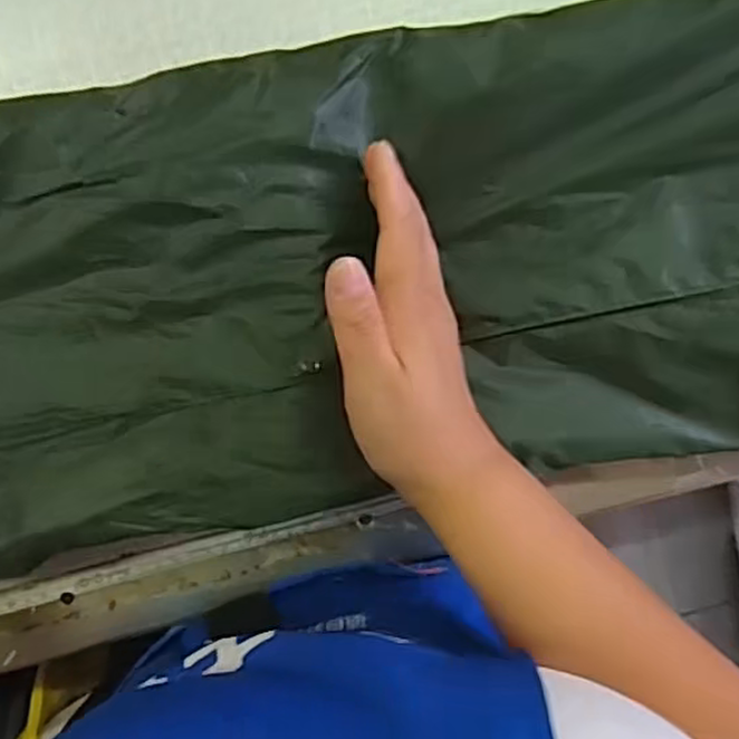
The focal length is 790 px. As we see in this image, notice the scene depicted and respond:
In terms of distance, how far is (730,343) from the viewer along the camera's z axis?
1.296ft

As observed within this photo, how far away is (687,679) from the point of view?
0.30 metres

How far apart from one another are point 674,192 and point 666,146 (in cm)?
2.2

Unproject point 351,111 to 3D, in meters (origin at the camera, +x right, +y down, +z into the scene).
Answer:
(-0.010, -0.125, 0.378)

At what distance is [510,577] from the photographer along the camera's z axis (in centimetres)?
32.6

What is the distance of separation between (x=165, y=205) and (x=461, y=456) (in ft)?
0.59

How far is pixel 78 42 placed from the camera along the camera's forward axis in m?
0.41

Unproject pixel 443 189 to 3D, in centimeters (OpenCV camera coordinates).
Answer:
(3.5, -9.0, 39.5)

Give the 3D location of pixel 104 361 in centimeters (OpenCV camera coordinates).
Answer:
(-12.8, -0.5, 36.8)

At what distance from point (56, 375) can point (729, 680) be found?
0.31m

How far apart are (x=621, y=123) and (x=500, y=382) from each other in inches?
5.39

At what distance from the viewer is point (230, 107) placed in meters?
0.37

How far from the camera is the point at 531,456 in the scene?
1.344 feet

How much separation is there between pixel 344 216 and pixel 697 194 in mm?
171

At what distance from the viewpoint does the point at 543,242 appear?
0.40 meters

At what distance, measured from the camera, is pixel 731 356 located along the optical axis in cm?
39.7

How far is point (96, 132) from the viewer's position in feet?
1.17

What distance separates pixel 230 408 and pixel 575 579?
173 mm
